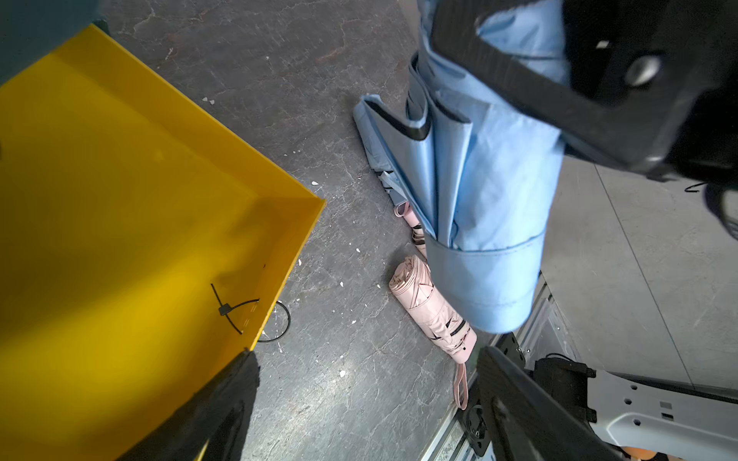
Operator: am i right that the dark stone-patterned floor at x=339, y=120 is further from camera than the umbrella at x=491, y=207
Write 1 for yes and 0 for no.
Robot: 1
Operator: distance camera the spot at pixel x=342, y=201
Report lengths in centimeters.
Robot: 36.9 cm
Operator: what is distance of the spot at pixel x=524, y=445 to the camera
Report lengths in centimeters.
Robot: 7.8 cm
